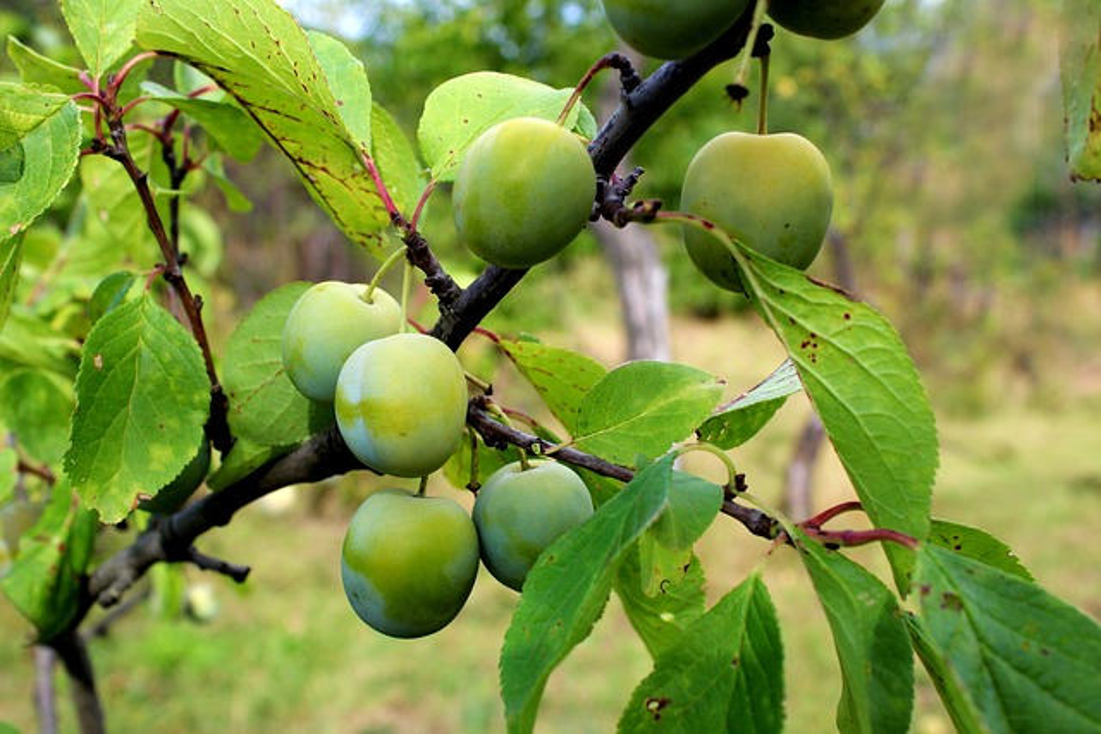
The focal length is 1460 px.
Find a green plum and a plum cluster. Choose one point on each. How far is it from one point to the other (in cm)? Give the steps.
Green plum: pixel (757, 201), depth ≈ 33.9 cm
Plum cluster: pixel (417, 440), depth ≈ 35.2 cm
Difference in the image plane ≈ 9.8 cm
Depth difference = 35.2 - 33.9 = 1.3 cm
Straight-line distance = √(difference in the image plane² + depth difference²) = √(9.8² + 1.3²) = 9.9 cm
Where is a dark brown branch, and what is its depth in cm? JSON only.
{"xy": [166, 248], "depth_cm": 42.3}
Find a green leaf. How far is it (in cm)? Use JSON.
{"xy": [857, 396], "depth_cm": 31.8}
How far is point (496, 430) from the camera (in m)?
0.380
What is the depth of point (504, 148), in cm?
34.0
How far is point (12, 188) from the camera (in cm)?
37.1
